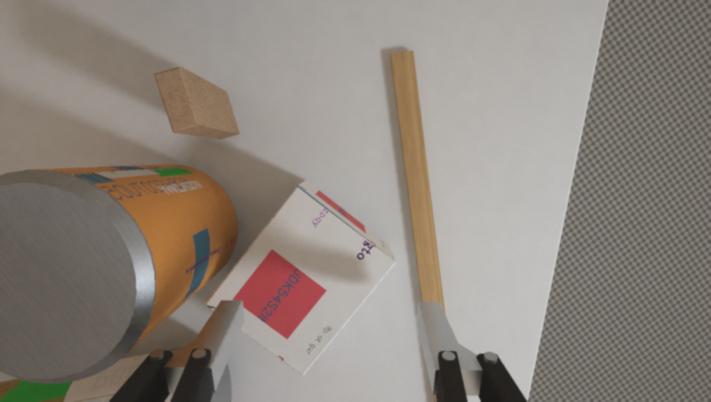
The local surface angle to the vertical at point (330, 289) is 90°.
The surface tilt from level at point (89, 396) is 48°.
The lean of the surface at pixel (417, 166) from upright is 90°.
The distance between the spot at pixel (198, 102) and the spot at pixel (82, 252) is 7.9 cm.
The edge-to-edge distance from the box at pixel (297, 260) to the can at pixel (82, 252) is 0.7 cm.
